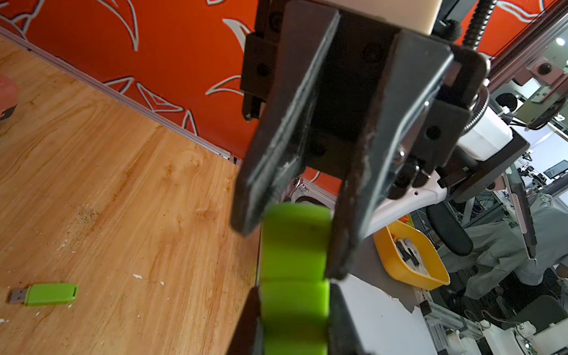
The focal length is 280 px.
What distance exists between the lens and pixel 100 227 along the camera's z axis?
1.374ft

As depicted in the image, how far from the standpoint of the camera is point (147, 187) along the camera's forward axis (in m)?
0.50

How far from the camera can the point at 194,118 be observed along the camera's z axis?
696 mm

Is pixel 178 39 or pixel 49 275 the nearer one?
pixel 49 275

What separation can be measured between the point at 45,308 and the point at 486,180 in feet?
1.86

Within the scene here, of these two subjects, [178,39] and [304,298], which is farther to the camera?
[178,39]

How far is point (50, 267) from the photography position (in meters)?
0.36

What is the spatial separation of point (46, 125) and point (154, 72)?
235 millimetres

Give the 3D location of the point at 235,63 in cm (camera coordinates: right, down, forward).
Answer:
(-10.7, -23.9, 60.9)

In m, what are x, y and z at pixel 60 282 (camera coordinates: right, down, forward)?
(-0.258, 0.110, 0.359)

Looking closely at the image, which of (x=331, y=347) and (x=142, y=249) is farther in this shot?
(x=142, y=249)

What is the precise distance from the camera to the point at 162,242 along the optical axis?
462 mm

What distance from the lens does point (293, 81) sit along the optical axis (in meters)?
0.09

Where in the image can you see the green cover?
[296,240]

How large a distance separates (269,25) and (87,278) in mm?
384

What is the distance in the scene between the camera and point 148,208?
0.48m

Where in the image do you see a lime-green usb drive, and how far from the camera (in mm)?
(293, 332), 83 mm

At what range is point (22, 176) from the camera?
0.40 meters

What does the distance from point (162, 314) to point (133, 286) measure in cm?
5.1
